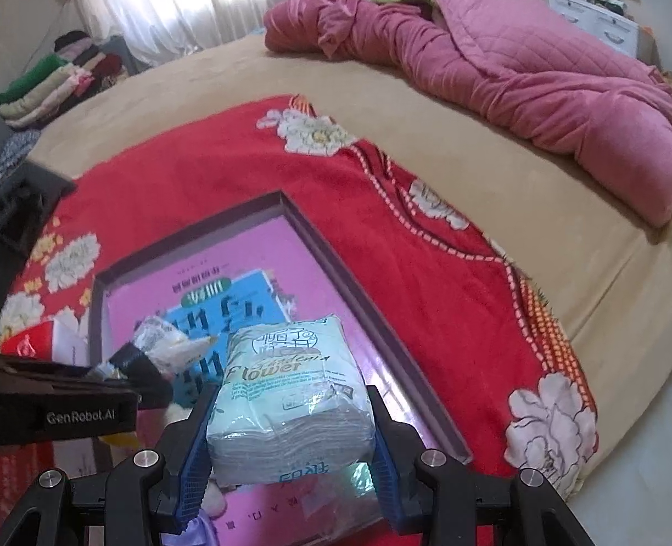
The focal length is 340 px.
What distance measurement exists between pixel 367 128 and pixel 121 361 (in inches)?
18.66

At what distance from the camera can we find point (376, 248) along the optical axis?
0.307 metres

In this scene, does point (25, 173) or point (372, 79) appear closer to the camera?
point (25, 173)

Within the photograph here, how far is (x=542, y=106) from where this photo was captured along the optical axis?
0.389 metres

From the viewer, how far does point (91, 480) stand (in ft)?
0.184

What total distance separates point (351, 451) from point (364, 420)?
0.037 ft

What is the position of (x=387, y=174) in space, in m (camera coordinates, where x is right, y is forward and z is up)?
(0.061, 0.382, 0.114)

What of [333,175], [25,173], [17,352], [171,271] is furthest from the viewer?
[333,175]

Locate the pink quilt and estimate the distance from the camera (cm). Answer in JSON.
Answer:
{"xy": [521, 79], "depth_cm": 41.3}

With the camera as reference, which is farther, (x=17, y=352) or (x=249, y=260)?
(x=249, y=260)

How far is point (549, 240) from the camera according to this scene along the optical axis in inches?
12.30

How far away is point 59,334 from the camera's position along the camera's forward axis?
0.195 m

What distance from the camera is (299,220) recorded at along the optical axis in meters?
0.334

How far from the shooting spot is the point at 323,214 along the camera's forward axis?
1.151ft

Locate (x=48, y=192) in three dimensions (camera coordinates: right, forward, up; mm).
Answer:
(-109, 94, 35)

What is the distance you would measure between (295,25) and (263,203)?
80.0cm

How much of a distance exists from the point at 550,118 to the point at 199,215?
505 mm

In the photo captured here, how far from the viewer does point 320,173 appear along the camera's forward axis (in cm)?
38.9
